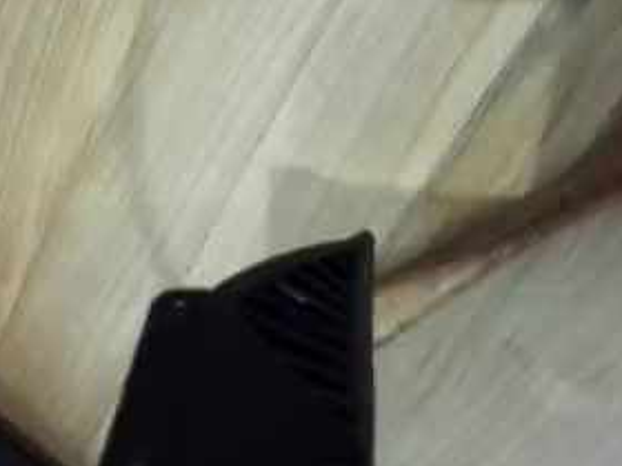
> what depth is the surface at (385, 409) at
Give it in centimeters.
25.0
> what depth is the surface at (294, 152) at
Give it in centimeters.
23.3
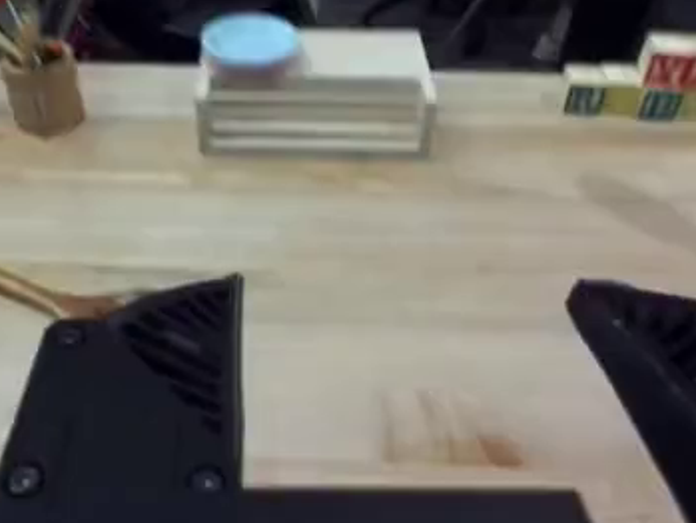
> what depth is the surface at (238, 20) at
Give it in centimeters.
59.4
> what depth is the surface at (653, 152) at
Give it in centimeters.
61.9
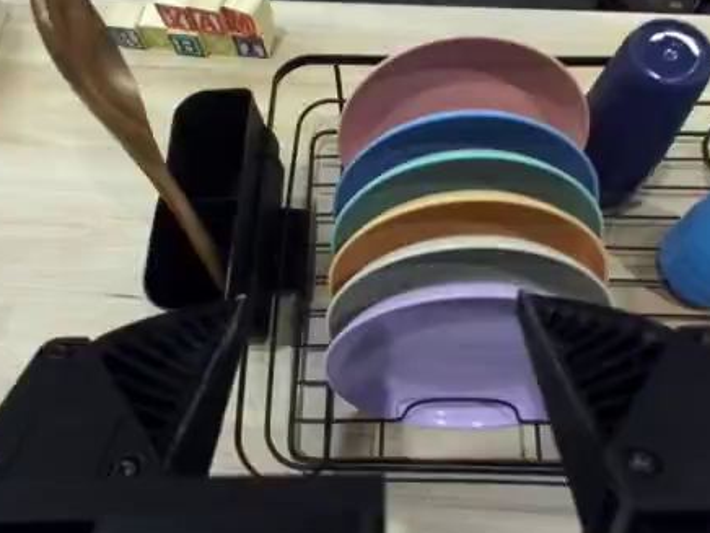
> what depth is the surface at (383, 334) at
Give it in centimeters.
36.7
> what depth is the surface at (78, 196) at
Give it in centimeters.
52.7
